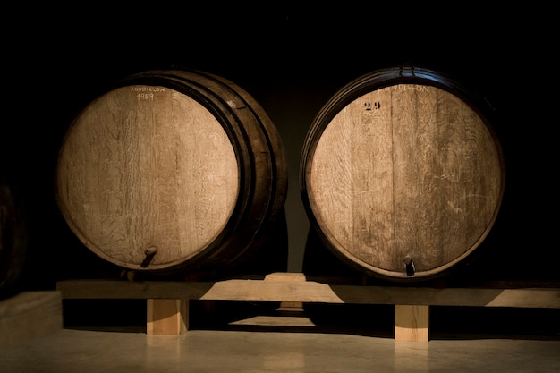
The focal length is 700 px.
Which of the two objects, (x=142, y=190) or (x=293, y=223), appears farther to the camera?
(x=293, y=223)

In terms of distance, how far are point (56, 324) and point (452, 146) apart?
6.94 feet

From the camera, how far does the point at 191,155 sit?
306cm

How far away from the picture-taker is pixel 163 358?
2797mm

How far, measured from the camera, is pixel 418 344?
307 cm

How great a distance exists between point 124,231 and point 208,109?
661mm

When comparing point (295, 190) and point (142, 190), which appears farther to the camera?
point (295, 190)

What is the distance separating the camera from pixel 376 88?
297 centimetres

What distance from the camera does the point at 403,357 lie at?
2.84 meters

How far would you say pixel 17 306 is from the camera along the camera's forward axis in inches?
128

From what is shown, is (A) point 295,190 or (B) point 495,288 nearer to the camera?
(B) point 495,288

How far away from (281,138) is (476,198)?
3.96ft

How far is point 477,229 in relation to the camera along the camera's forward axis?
292cm

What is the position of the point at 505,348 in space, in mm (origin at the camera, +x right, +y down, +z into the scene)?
(981, 703, 3029)

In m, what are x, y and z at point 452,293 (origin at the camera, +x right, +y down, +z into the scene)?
(0.77, 0.48, 3.11)

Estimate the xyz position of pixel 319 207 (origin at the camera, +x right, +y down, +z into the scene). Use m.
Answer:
(0.17, 0.09, 3.01)

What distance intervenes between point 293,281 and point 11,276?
1.27 m

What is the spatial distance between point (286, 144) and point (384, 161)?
0.94 meters

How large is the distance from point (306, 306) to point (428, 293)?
95 cm

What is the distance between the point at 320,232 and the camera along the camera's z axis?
2.99m

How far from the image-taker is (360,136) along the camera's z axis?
9.78 feet
